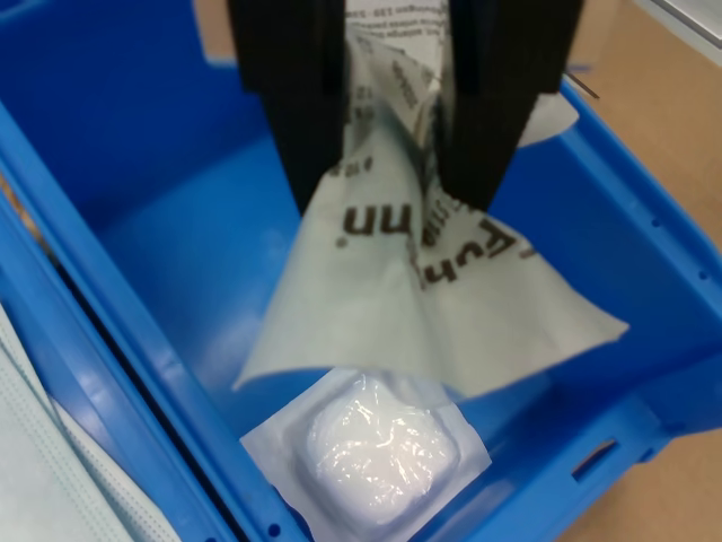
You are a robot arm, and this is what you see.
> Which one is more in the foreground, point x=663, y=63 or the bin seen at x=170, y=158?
the bin seen at x=170, y=158
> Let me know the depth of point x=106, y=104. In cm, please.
26.3 cm
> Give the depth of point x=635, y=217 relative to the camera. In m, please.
0.209 m
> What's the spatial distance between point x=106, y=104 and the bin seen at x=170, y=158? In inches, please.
2.0 in
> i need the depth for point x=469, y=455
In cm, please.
28.0 cm
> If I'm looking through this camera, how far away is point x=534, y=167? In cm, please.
23.5 cm
